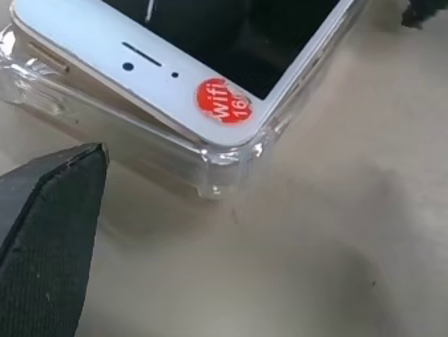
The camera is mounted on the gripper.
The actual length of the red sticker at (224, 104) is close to 12 millimetres.
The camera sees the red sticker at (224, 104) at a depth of 106 millimetres.
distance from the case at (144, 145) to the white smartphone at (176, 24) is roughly 29 millimetres
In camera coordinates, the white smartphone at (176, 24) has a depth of 117 millimetres.
